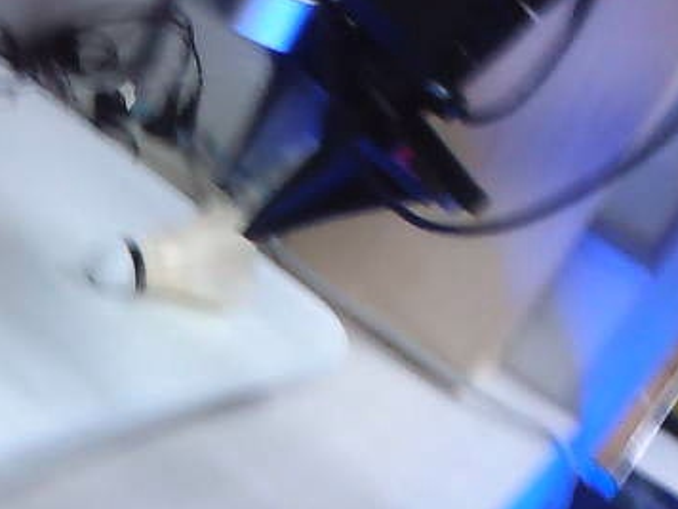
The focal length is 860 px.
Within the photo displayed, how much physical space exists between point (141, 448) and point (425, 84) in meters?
0.24

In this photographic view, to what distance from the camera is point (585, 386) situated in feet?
2.57

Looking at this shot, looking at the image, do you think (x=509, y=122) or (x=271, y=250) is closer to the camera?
(x=509, y=122)

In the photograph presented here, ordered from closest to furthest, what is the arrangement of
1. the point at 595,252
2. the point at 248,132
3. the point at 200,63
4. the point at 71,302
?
the point at 248,132 → the point at 71,302 → the point at 595,252 → the point at 200,63

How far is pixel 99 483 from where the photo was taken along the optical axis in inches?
16.47

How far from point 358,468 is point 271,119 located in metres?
0.25

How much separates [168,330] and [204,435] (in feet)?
0.24

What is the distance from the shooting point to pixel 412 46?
360 mm

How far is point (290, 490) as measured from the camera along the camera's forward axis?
48.7 centimetres

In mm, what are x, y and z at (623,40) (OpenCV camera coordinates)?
(203, -152, 640)

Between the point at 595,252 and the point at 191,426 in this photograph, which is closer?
the point at 191,426

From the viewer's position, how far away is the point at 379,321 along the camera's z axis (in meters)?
0.72

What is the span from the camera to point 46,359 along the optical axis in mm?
387

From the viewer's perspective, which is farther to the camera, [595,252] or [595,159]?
[595,252]

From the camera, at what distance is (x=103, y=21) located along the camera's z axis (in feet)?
2.89

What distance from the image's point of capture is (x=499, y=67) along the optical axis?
0.67 m

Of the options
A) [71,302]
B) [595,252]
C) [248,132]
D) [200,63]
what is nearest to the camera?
[248,132]

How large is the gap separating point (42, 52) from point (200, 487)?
515mm

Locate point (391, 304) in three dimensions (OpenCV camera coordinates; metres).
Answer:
(0.044, 0.042, 0.725)

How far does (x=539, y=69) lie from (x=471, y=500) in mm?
321

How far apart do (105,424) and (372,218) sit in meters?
0.38

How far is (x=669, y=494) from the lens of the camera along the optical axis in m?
1.39

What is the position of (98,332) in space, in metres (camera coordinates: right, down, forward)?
(-0.120, 0.039, 0.426)
